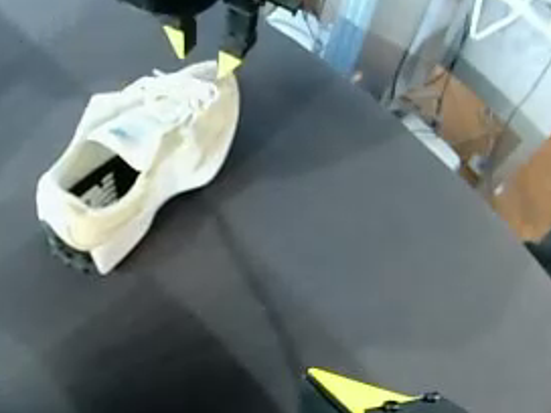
How far does the camera sit from the spot at (138, 45)?
A) 31.9 centimetres
B) 10.0 centimetres
C) 56.9 centimetres
D) 17.9 centimetres
Answer:
C) 56.9 centimetres
Depth comparison between the spot at (327, 84) and the spot at (21, 365): which is farther?
A) the spot at (21, 365)
B) the spot at (327, 84)
Answer:
B) the spot at (327, 84)
Where along the depth axis is the spot at (288, 7), counting from the camera?
A) 57.4 centimetres
B) 26.5 centimetres
C) 5.7 centimetres
D) 12.2 centimetres
Answer:
B) 26.5 centimetres
Please tell me the depth of the spot at (213, 19) as seen from the camera.
A) 31.8 centimetres
B) 121.2 centimetres
C) 62.1 centimetres
Answer:
C) 62.1 centimetres
What is the depth value of the spot at (432, 312)?
A) 85.1 centimetres
B) 13.9 centimetres
C) 46.5 centimetres
D) 25.4 centimetres
Answer:
C) 46.5 centimetres
Checking: how far is the spot at (479, 187) from my camera right now?
A) 216.9 centimetres
B) 148.1 centimetres
Answer:
B) 148.1 centimetres
